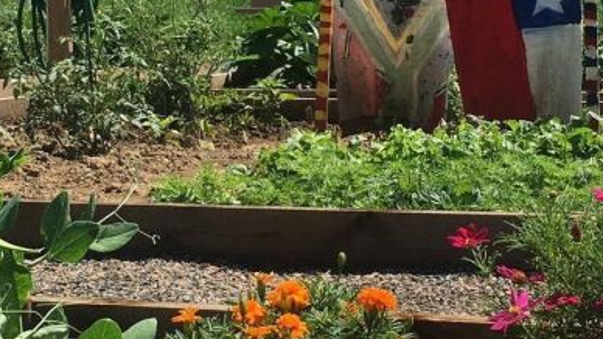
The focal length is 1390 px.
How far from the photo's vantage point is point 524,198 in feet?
18.3

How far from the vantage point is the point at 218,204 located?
233 inches

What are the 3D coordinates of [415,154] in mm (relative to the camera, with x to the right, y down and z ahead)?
(552, -71, 6727)

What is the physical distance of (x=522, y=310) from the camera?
10.5ft

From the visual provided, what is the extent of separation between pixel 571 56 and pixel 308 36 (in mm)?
3222

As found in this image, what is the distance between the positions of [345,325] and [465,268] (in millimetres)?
2056

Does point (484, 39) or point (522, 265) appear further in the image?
point (484, 39)

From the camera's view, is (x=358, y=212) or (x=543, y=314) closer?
(x=543, y=314)

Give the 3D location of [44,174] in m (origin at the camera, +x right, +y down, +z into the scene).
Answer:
(-1.33, 0.03, 7.14)

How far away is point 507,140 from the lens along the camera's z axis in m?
7.16

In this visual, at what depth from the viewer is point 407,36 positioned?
8875 millimetres

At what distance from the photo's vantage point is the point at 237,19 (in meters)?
12.9

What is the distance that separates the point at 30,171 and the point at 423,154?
204cm

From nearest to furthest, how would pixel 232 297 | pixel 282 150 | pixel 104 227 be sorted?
pixel 104 227
pixel 232 297
pixel 282 150

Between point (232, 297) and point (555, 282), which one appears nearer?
point (555, 282)

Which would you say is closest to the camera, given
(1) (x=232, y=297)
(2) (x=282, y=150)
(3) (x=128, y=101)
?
(1) (x=232, y=297)

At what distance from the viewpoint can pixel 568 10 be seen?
8.39m

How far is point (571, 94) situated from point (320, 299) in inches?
208

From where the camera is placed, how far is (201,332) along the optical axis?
3.29m

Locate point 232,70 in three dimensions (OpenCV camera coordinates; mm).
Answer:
(-565, -805, 11318)

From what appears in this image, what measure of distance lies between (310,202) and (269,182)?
0.37 m

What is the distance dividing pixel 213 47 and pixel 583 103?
2.61 metres

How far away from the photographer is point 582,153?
6893 mm
